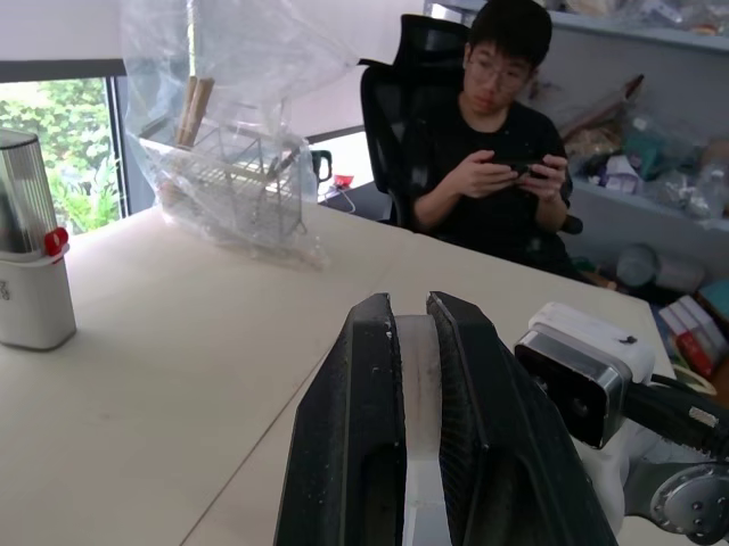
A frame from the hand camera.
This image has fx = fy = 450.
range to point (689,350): 1319mm.
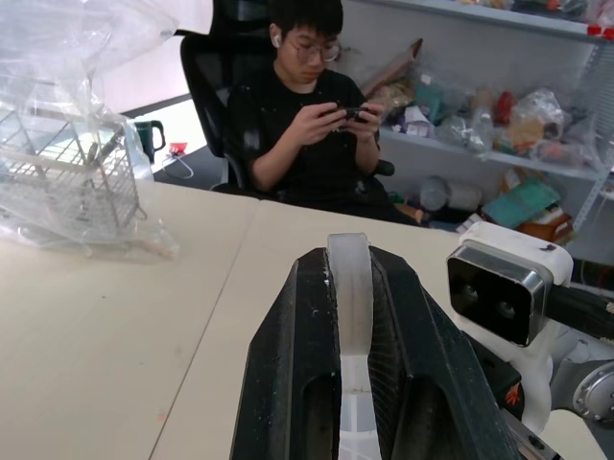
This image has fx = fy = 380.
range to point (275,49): 1036mm.
